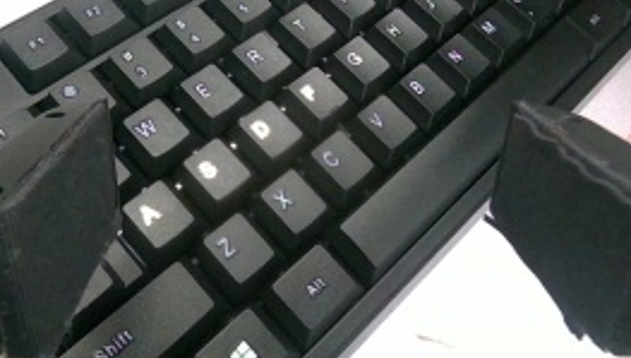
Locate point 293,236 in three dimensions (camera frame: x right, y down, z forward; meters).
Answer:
(-0.006, 0.014, 0.130)

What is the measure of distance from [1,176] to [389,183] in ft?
0.321

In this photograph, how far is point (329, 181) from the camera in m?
0.139

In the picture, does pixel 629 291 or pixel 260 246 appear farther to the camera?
pixel 260 246

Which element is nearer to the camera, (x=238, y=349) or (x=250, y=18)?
(x=238, y=349)

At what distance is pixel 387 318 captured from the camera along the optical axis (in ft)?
0.480

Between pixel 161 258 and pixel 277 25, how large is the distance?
7.8 centimetres

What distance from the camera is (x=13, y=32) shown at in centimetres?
13.5

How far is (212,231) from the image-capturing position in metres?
0.126

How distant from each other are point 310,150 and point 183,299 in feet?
0.172

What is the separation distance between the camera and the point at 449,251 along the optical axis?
6.12 inches

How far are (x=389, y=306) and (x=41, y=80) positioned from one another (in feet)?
0.372

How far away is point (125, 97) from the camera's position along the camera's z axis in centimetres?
13.9

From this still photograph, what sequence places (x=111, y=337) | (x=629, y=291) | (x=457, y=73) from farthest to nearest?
(x=457, y=73) > (x=111, y=337) > (x=629, y=291)

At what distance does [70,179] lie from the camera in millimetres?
83

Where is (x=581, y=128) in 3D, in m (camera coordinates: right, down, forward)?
(0.045, -0.009, 0.093)

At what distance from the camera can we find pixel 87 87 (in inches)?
5.23

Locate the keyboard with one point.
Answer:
(303, 82)
